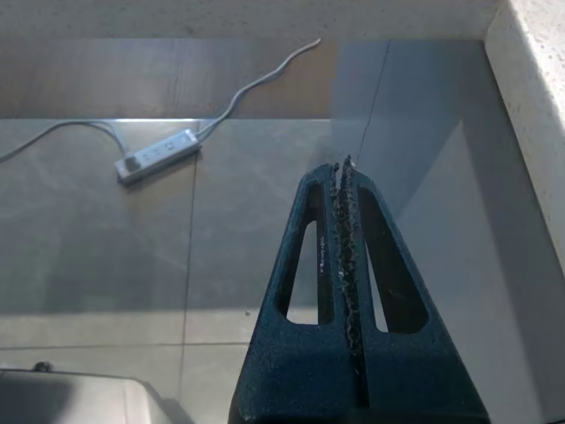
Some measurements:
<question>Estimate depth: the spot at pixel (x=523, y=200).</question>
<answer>About 30.7 centimeters</answer>
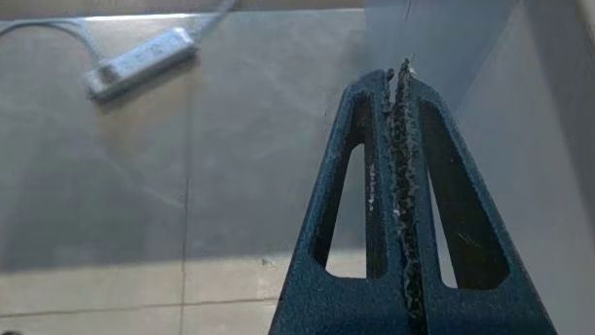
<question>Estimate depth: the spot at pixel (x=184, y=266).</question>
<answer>About 105.4 centimeters</answer>
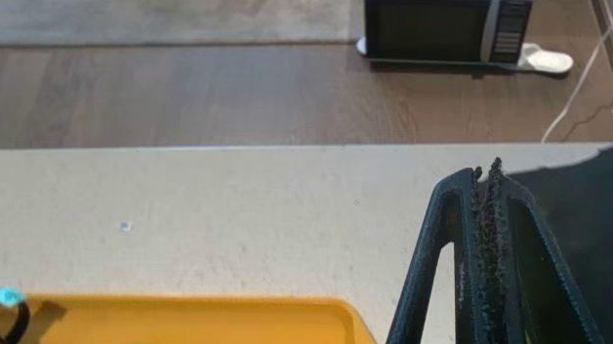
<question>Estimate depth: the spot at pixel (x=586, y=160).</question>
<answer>About 68.8 centimeters</answer>
